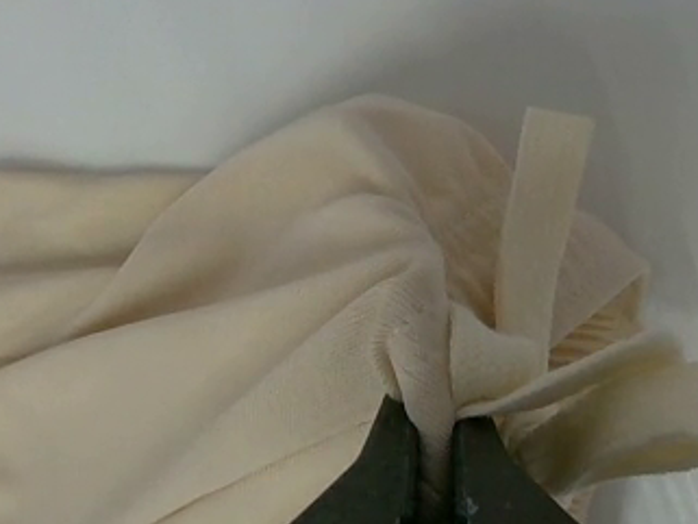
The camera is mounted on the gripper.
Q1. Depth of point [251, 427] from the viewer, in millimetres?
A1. approximately 220 mm

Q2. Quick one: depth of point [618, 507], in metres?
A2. approximately 0.233 m

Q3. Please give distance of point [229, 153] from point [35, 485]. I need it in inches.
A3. approximately 5.0 in

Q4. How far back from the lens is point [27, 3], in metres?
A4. approximately 0.293 m

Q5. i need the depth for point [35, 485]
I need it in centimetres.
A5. approximately 28.9 cm

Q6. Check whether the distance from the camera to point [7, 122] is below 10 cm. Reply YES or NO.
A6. NO

